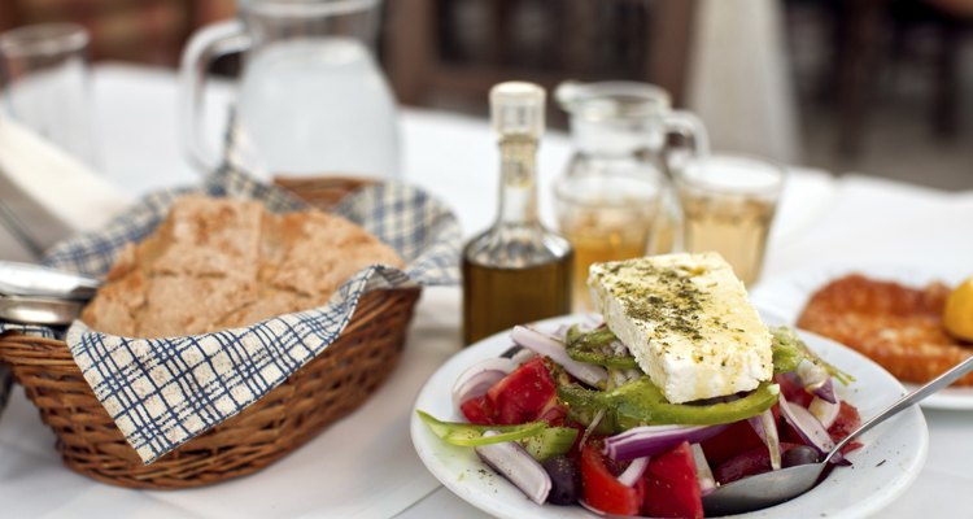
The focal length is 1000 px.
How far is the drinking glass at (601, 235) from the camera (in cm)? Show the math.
Endpoints: (588, 172), (588, 308)
Physical span: about 12.8 cm
Span in pixels = 308 - 172 = 136 px
Depth = focal length * physical span / span in pixels = 1000 * 12.8 / 136 = 94.1 cm
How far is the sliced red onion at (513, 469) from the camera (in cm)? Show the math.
Endpoints: (475, 446), (544, 504)
Physical span: about 5.5 cm
Span in pixels = sqrt((544 - 475)^2 + (504 - 446)^2) = 90 px
Depth = focal length * physical span / span in pixels = 1000 * 5.5 / 90 = 61.1 cm
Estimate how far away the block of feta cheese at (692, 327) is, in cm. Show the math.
Endpoints: (608, 327), (767, 327)
Physical span: about 10.1 cm
Span in pixels = 767 - 608 = 159 px
Depth = focal length * physical span / span in pixels = 1000 * 10.1 / 159 = 63.5 cm
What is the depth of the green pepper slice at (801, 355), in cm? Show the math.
Endpoints: (772, 328), (845, 385)
Physical span: about 6.2 cm
Span in pixels = sqrt((845 - 772)^2 + (385 - 328)^2) = 93 px
Depth = focal length * physical span / span in pixels = 1000 * 6.2 / 93 = 66.7 cm
